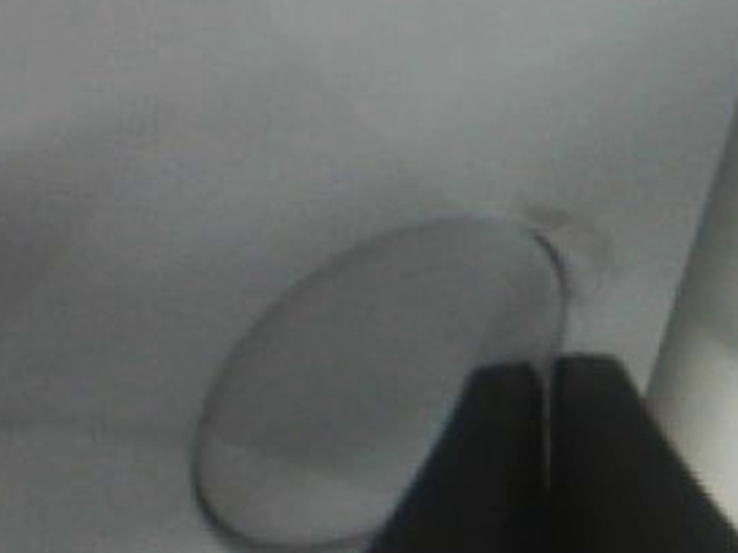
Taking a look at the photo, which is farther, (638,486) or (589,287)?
(589,287)

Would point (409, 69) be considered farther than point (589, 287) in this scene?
No

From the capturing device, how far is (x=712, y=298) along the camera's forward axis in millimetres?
156

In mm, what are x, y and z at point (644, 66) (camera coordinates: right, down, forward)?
(22, -17, 107)

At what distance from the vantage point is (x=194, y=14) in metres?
0.087

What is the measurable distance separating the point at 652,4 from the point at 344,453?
0.044 m

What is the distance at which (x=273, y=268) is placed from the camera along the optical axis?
101 millimetres

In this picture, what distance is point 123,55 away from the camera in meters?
0.086

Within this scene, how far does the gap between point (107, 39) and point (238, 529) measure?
46 mm

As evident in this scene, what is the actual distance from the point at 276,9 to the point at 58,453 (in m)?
0.035

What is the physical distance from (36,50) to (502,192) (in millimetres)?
39

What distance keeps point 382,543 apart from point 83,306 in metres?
0.025

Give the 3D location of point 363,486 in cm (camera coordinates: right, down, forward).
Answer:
(0.0, 1.7, 11.9)

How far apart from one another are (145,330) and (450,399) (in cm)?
3.0

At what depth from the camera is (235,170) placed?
94 millimetres

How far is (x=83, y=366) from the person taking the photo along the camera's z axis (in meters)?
0.098

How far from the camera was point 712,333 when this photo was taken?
0.157m

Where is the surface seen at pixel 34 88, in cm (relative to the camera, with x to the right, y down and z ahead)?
(-2.0, -1.2, 8.5)

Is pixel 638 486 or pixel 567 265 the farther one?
pixel 567 265

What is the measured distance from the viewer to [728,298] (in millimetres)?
154

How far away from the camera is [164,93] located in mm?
89
